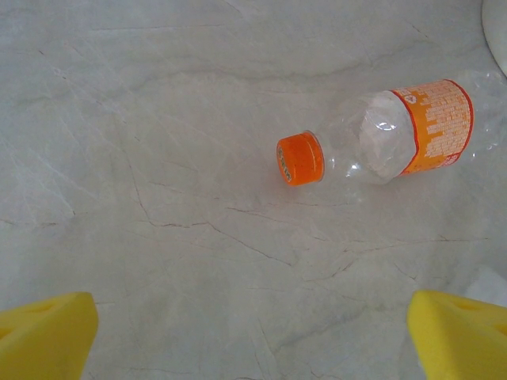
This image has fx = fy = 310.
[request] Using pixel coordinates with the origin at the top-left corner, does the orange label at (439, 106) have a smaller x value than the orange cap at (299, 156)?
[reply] no
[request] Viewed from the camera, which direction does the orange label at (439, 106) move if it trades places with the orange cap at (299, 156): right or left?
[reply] left
